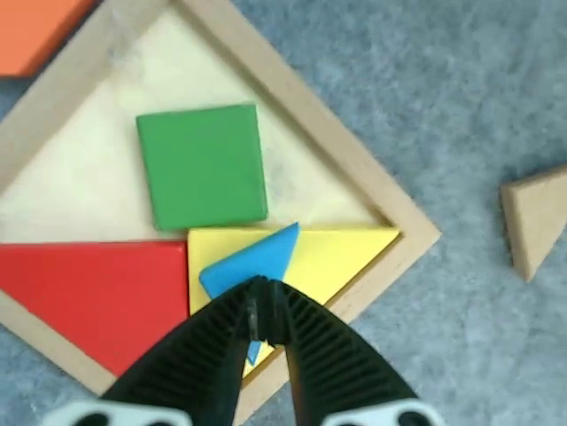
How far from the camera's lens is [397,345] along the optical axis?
14.9 centimetres

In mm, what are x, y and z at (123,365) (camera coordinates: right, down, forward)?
(-58, 51, 135)

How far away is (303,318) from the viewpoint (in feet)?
0.345

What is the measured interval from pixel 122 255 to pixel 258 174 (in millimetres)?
50

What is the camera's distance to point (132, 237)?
0.131 m

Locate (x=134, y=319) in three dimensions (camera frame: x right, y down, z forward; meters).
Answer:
(-0.052, 0.034, 0.130)

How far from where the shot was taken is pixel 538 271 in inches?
5.78

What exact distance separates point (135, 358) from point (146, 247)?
39 millimetres

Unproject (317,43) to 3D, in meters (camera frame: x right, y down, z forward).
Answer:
(0.007, -0.053, 0.124)

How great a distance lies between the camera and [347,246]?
13.1 cm

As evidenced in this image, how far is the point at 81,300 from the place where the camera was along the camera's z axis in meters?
0.128

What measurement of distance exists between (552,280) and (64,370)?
17.5 centimetres

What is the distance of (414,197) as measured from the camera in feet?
0.451

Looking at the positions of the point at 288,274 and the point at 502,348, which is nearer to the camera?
the point at 288,274

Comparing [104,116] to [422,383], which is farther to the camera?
[422,383]

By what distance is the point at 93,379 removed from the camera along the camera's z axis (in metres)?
0.135

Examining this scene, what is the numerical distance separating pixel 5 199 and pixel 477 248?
0.158m

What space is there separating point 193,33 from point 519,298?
0.144 m

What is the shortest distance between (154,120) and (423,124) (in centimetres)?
8.5

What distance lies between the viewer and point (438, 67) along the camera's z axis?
0.421 ft

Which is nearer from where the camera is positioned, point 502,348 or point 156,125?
point 156,125
